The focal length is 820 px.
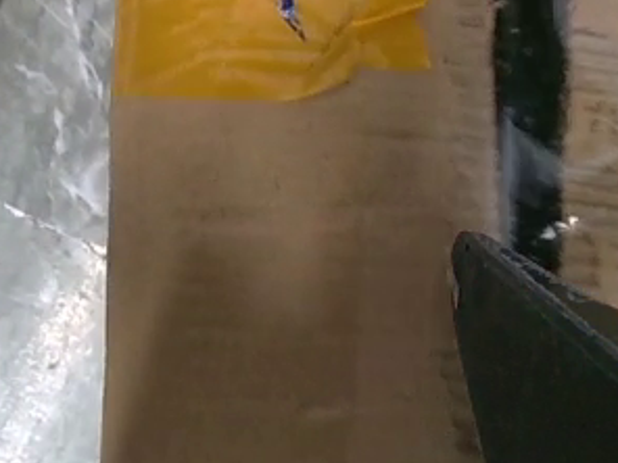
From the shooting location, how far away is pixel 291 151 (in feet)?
0.522

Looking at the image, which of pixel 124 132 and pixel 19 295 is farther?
pixel 19 295

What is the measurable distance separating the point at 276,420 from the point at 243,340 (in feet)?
0.053

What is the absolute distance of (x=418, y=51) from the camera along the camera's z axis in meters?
0.162

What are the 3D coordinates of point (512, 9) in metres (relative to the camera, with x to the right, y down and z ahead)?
(0.041, -0.045, 0.164)

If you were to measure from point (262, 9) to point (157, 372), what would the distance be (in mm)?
73

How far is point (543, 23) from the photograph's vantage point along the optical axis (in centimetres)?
16.4

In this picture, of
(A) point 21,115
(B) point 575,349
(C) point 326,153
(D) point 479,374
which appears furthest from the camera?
(A) point 21,115

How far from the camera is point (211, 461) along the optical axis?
158 millimetres

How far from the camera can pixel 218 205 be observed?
0.517 feet

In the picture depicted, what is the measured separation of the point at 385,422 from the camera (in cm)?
16.1

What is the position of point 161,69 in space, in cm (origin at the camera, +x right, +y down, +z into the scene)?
(-2.9, -3.2, 15.6)

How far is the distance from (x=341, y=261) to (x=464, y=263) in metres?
0.024

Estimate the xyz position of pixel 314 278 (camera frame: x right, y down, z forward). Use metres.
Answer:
(0.001, 0.009, 0.159)

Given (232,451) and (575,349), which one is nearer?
(575,349)

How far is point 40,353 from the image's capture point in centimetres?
32.9

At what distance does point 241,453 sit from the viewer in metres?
0.158

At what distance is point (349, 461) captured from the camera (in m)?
0.160

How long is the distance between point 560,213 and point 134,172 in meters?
0.084

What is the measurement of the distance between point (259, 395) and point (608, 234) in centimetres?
7.5

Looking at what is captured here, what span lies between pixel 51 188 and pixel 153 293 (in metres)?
0.189

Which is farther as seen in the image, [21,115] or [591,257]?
[21,115]

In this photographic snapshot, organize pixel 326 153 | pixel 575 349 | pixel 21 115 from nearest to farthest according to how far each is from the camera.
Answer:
pixel 575 349 < pixel 326 153 < pixel 21 115
